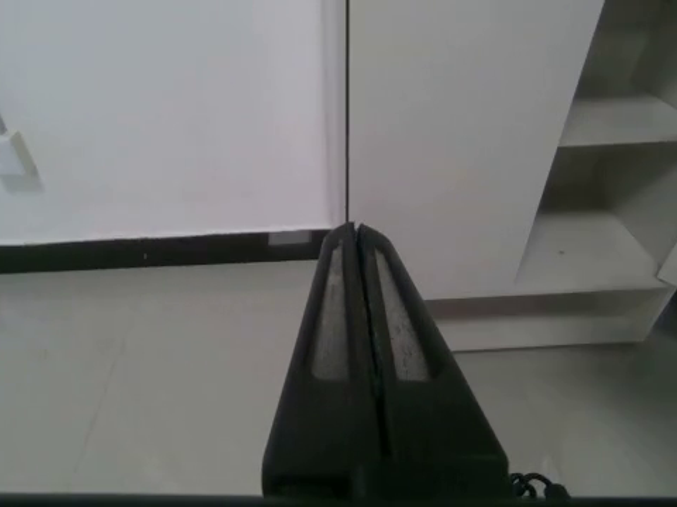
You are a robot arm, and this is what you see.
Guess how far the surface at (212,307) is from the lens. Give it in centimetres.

The range from the camera to the surface at (212,307) is 73.2cm.

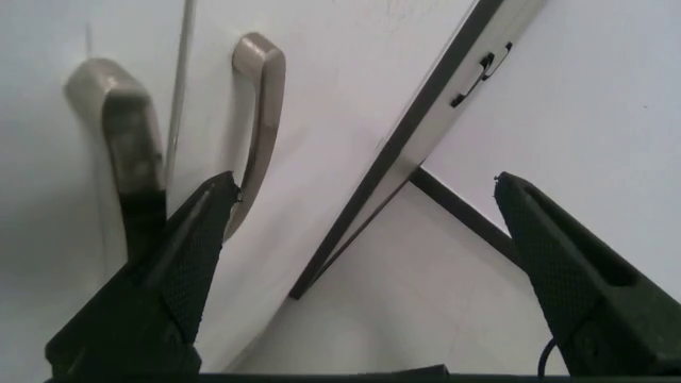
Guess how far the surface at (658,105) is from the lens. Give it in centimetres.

The range from the camera to the surface at (658,105) is 79.8cm.

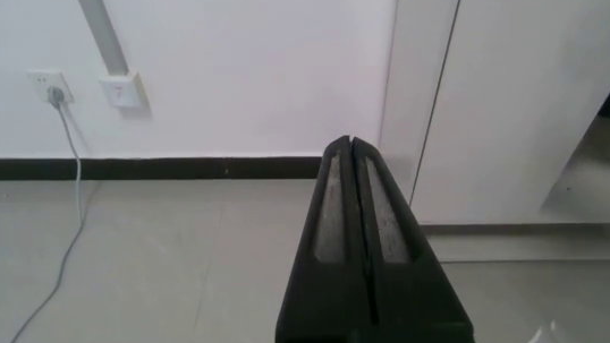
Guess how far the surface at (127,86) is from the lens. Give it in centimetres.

The range from the camera to the surface at (127,86) is 66.3cm.

